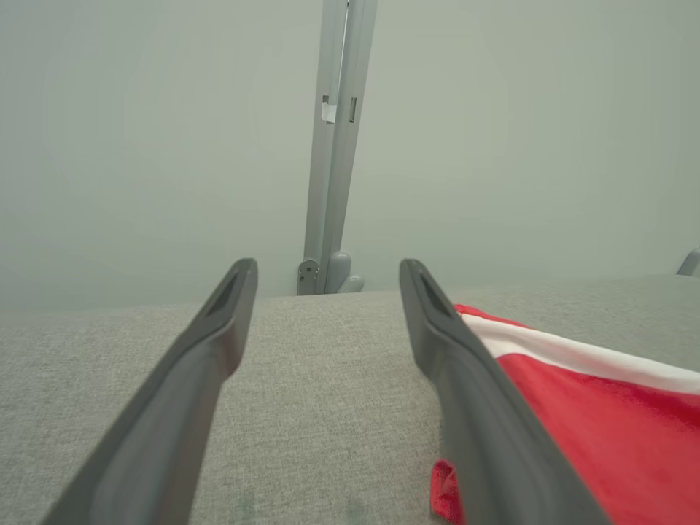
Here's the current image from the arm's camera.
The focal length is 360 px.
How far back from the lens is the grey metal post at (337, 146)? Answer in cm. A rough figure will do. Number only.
54
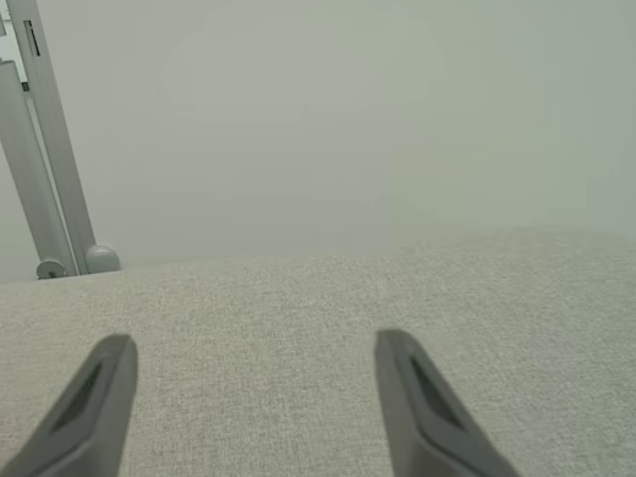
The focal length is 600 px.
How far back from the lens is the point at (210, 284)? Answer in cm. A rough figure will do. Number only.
39
